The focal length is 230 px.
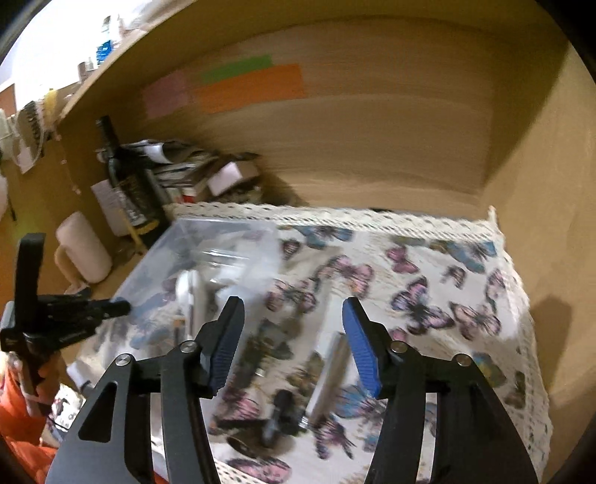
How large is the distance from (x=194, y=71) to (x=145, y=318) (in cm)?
44.8

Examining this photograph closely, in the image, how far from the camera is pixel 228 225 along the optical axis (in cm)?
31.1

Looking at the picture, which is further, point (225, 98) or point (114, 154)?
point (225, 98)

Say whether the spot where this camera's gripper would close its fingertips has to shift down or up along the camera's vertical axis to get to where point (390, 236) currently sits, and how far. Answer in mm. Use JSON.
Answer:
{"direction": "up", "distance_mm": 51}

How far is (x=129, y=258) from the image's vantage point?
416mm

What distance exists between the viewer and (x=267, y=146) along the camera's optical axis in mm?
400

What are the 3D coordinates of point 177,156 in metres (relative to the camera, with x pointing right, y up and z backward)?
(-0.233, 0.185, -0.402)

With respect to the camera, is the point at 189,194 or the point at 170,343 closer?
the point at 170,343

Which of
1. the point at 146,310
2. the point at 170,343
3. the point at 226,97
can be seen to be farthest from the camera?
the point at 226,97

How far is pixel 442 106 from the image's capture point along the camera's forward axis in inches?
9.71

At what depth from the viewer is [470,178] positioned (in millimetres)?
298

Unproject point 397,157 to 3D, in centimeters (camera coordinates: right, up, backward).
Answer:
(17.6, 15.0, -33.6)

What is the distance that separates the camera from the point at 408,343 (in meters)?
0.203

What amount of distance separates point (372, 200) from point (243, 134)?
0.275 m

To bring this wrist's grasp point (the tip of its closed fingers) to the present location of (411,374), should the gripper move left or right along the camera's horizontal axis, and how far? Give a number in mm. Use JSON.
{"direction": "right", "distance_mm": 37}

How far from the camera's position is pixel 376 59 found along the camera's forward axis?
0.237 m

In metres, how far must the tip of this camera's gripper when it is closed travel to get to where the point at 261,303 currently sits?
0.156

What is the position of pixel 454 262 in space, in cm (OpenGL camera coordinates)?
(22.6, -2.2, -26.2)

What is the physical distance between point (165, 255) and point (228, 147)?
254 mm

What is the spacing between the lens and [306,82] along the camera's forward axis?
299 millimetres

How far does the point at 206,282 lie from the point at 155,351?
0.124m

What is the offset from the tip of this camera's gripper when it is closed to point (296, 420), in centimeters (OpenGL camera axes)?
(0.3, -12.1, -3.6)

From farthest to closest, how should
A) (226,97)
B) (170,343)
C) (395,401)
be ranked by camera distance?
(226,97) → (170,343) → (395,401)

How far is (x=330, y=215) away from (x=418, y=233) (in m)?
0.143

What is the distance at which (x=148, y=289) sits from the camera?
0.294 meters

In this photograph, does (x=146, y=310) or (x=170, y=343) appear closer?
(x=170, y=343)

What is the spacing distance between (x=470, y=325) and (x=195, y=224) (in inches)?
15.05
